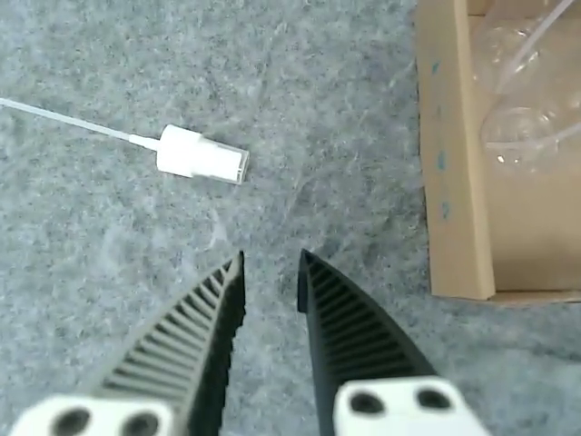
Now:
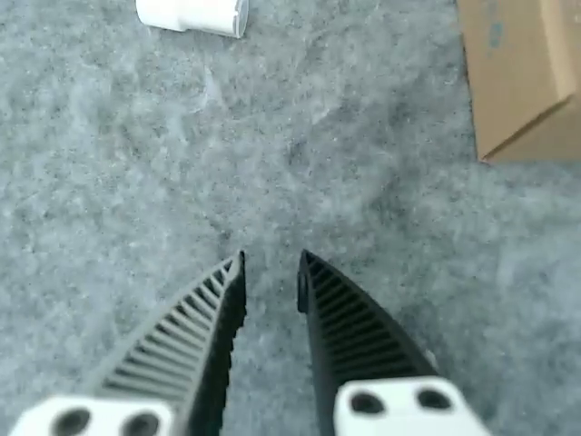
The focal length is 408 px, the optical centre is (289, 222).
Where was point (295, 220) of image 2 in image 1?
[287, 341]
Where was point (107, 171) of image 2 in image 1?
[133, 297]
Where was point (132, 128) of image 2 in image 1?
[151, 258]
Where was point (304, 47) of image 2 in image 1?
[295, 192]
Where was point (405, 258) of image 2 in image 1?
hidden
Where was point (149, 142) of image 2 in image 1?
[166, 270]
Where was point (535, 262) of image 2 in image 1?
[472, 378]
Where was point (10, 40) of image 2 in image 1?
[40, 174]
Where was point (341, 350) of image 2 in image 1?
on the gripper
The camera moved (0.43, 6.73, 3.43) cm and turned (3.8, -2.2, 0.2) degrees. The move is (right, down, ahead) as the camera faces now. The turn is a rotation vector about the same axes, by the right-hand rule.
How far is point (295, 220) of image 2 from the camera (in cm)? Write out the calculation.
Match in image 1: (287, 341)
Lens distortion: small
With the camera's turn undone = (287, 341) rotated by (-3.8, 2.2, -0.2) degrees = (303, 371)
Disparity in y = 371 - 220 = 151 px
Pixels from centre = 371 - 222 = 149 px
Depth = (focal length * move down - pixels from centre * move ahead) / disparity = (408 * 6.73 - 149 * 3.43) / 151 = (2745.84 - 511.07) / 151 = 2234.77 / 151 = 14.8 cm
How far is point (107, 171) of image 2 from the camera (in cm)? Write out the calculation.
Match in image 1: (133, 297)
Lens distortion: small
With the camera's turn undone = (133, 297) rotated by (-3.8, 2.2, -0.2) degrees = (149, 325)
Disparity in y = 325 - 171 = 154 px
Pixels from centre = 325 - 222 = 103 px
Depth = (focal length * move down - pixels from centre * move ahead) / disparity = (408 * 6.73 - 103 * 3.43) / 154 = (2745.84 - 353.29) / 154 = 2392.55 / 154 = 15.5 cm
